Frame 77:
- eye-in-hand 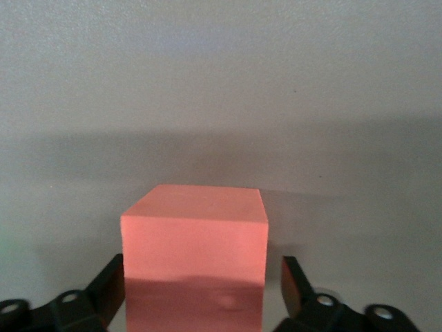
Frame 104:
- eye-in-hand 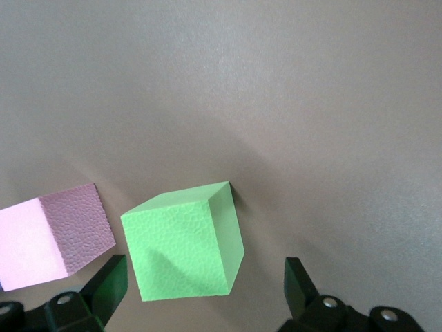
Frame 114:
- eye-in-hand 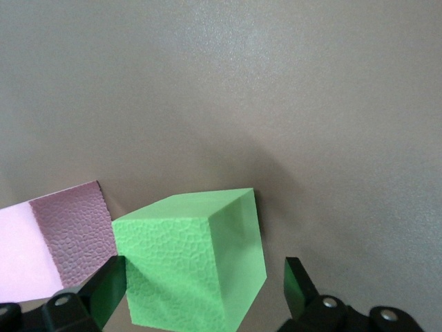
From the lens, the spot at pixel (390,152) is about 6.0 in away.
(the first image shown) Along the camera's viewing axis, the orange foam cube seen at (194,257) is 4.4 in out.
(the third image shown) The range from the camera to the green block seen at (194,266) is 5.0 in.
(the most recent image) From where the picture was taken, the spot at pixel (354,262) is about 6.7 in away.
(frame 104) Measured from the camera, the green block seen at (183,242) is 6.3 in away.
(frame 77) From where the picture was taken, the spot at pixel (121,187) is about 6.7 in away.
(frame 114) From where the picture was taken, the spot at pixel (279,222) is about 7.0 in away.
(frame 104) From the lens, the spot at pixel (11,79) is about 9.5 in away.
